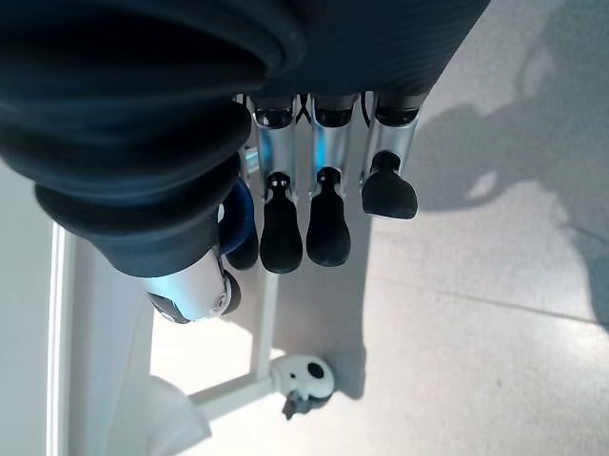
Query: Quick one: depth of the point at (42, 202)? Answer in mm.
Result: The point at (42, 202) lies at roughly 68 millimetres from the camera.
Query: Quick one: depth of the point at (534, 66)? Answer in mm.
Result: The point at (534, 66) lies at roughly 442 millimetres from the camera.
Query: Quick one: depth of the point at (532, 391)? Answer in mm.
Result: The point at (532, 391) lies at roughly 437 millimetres from the camera.
Query: Quick one: depth of the point at (562, 155)? Answer in mm.
Result: The point at (562, 155) lies at roughly 416 millimetres from the camera.
Query: Quick one: depth of the point at (473, 328)? Answer in mm.
Result: The point at (473, 328) lies at roughly 490 millimetres from the camera.
Query: Quick one: depth of the point at (108, 192)? Answer in mm.
Result: The point at (108, 192) lies at roughly 62 millimetres from the camera.
Query: What's the range from the camera to the point at (186, 419)? Answer in mm.
Result: The depth of the point at (186, 419) is 418 millimetres.
Query: Please estimate how far the point at (108, 192) lies from the point at (473, 328). Answer in mm.
Result: Measured in 3D, the distance from the point at (108, 192) to the point at (473, 328) is 565 millimetres.
